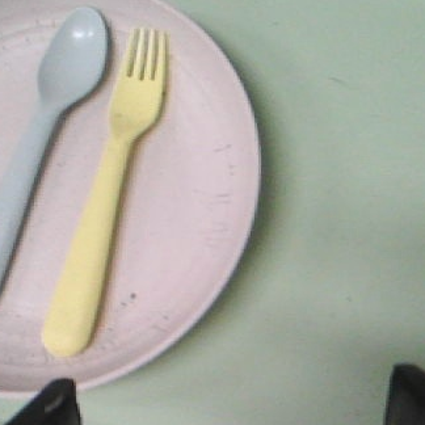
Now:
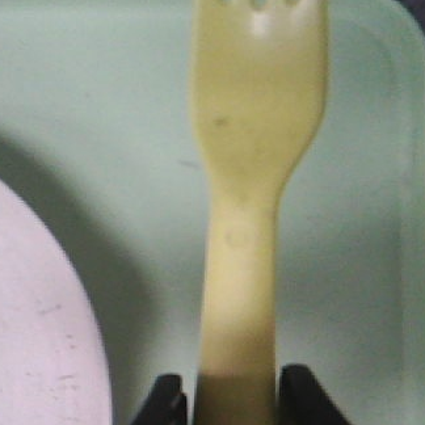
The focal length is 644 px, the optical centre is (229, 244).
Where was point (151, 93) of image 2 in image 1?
[322, 31]
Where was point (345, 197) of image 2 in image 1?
out of view
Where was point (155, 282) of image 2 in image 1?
[296, 152]
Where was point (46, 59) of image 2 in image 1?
out of view
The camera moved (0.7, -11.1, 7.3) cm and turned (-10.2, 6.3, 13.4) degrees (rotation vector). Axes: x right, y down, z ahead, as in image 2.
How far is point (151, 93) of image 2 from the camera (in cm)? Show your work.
In image 1: (322, 31)
Lens distortion: small
With the camera's turn undone = (322, 31) rotated by (10.2, -6.3, -13.4) degrees = (186, -112)
Disparity in y = -112 − 93 = -205 px
Pixels from centre = -112 − 244 = -356 px
Depth = (focal length × move down − pixels from centre × move ahead) / disparity = (644 × (-11.1) − (-356) × 7.3) / (-205) = (-7148.4 − (-2598.8)) / (-205) = -4549.6 / (-205) = 22.2 cm
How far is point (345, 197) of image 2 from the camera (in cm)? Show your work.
In image 1: out of view, so can't triangulate
Depth by eye ≈ 22.1 cm
